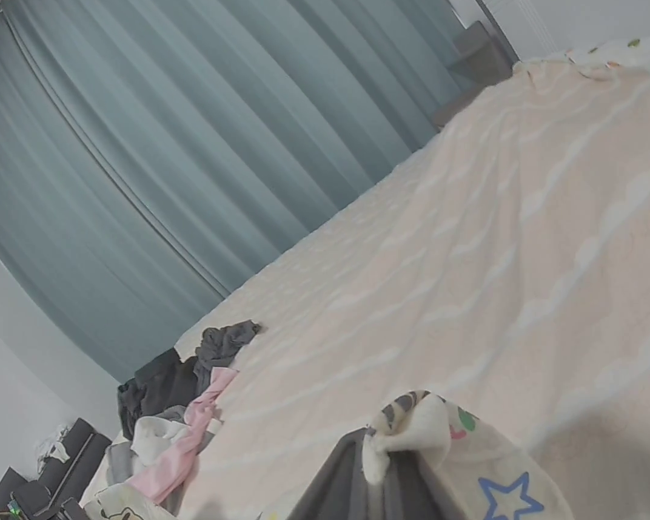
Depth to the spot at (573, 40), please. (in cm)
48.1cm

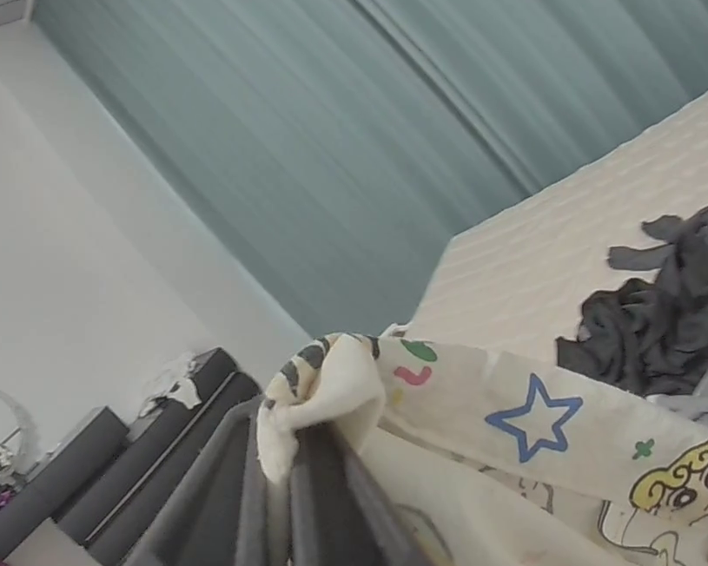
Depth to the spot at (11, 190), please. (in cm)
207.7cm

